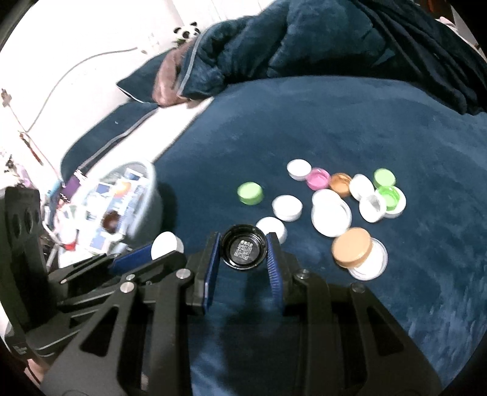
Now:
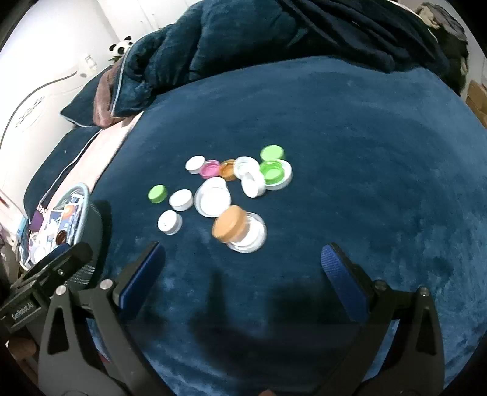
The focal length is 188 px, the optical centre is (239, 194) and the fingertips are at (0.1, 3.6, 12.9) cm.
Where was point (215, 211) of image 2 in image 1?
[332, 230]
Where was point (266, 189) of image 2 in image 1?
[384, 216]
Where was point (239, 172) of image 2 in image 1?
[359, 192]
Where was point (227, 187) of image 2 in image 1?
[346, 206]
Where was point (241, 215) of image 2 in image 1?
[370, 242]
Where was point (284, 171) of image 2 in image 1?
[398, 200]
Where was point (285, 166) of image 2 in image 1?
[400, 195]
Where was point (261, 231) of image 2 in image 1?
[382, 260]
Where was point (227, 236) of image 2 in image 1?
[355, 263]
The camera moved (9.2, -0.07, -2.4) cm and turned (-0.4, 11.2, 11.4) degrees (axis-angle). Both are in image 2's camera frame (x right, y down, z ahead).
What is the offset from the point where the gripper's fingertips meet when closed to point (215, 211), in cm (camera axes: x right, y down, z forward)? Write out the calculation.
Match in image 1: (332, 230)
Lens distortion: too large to triangulate
Estimated depth ≈ 21.5 cm
Right of the camera = (x − centre x) × depth / focal length = (215 − 239) × 21.5 / 188 = -2.7 cm
Down from the camera = (y − centre y) × depth / focal length = (211 − 194) × 21.5 / 188 = 1.9 cm
From the fingertips = (right, down, depth) − fingertips = (-2.7, 1.9, 21.5) − (0.1, 3.6, 12.9) = (-2.8, -1.7, 8.6) cm
Between the fingers? no
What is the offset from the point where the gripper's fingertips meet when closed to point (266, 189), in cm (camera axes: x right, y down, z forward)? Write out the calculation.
Match in image 1: (384, 216)
Lens distortion: too large to triangulate
Estimated depth ≈ 21.2 cm
Right of the camera = (x − centre x) × depth / focal length = (266 − 239) × 21.2 / 188 = 3.0 cm
Down from the camera = (y − centre y) × depth / focal length = (189 − 194) × 21.2 / 188 = -0.6 cm
From the fingertips = (right, down, depth) − fingertips = (3.0, -0.6, 21.2) − (0.1, 3.6, 12.9) = (2.9, -4.2, 8.3) cm
Between the fingers? no
